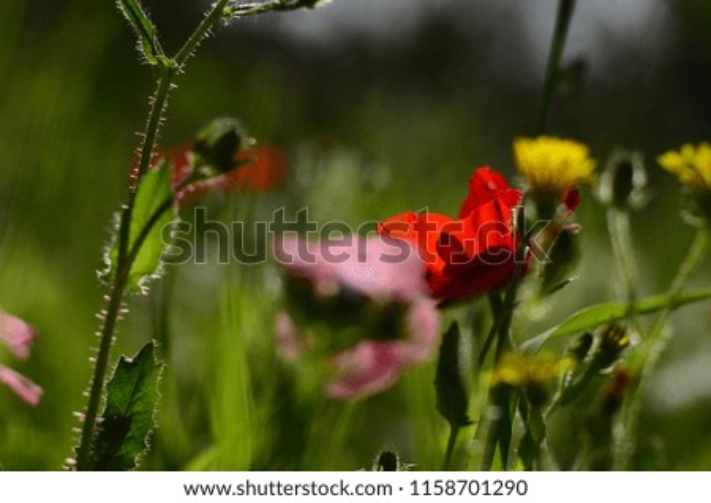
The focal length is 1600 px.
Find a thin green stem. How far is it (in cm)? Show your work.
Position in the image: (120, 279)
Endpoints: (79, 468), (168, 70)
Size in pixels = √((168 - 79)² + (468 - 70)²) = 408 px
Actual size ≈ 10.6 cm
Depth = focal length × actual size / size in pixels = 1600 × 10.6 / 408 = 41.6 cm
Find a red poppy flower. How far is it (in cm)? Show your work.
Position in the image: (465, 239)
Endpoints: (427, 266), (522, 195)
Size in pixels = √((522 - 427)² + (266 - 195)²) = 119 px
Actual size ≈ 3.7 cm
Depth = focal length × actual size / size in pixels = 1600 × 3.7 / 119 = 49.7 cm
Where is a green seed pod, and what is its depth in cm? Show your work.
Position in the image: (220, 143)
Endpoints: (210, 166), (233, 119)
Size in pixels = √((233 - 210)² + (166 - 119)²) = 52 px
Actual size ≈ 1.4 cm
Depth = focal length × actual size / size in pixels = 1600 × 1.4 / 52 = 43.1 cm
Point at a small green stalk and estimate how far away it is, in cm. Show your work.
Position in the image: (503, 347)
Endpoints: (487, 470), (519, 226)
Size in pixels = √((519 - 487)² + (470 - 226)²) = 246 px
Actual size ≈ 7.2 cm
Depth = focal length × actual size / size in pixels = 1600 × 7.2 / 246 = 46.8 cm
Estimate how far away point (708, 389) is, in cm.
70.0
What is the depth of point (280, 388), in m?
0.61
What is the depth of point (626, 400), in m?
0.51
